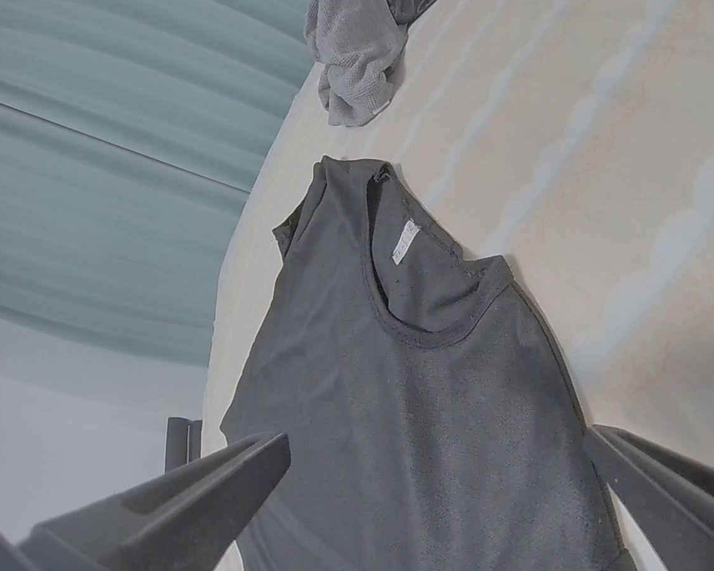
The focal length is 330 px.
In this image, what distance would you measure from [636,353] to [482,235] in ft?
0.338

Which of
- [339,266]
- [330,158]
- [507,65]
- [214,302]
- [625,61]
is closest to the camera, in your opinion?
[625,61]

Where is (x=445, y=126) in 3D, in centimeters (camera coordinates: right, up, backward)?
(6.5, 12.4, -22.9)

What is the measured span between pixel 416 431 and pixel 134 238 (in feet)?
6.870

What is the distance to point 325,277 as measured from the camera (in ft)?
1.128

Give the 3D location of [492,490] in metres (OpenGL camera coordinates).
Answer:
(0.057, -0.094, -0.125)

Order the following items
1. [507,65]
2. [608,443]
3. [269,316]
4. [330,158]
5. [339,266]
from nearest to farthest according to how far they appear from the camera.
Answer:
[608,443] → [507,65] → [339,266] → [330,158] → [269,316]

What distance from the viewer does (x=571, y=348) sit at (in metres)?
0.113

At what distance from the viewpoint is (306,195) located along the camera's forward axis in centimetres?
48.1

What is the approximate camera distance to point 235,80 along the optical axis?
1.311m

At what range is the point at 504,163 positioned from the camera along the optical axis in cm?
16.8

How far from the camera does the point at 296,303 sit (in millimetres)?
403

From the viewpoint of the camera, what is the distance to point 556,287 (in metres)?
0.125

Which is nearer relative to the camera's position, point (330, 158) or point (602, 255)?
point (602, 255)

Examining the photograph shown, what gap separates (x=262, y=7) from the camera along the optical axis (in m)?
1.114

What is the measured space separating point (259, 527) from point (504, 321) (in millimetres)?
446

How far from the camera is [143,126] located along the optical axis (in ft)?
4.448

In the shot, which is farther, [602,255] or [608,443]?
[602,255]

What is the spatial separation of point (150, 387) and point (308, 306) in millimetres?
2587

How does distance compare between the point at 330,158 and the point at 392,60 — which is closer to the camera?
the point at 392,60

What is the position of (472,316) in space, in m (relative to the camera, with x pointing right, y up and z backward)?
(0.059, -0.016, -0.160)

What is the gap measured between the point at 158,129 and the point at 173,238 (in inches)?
25.19

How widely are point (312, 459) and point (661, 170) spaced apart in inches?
13.01
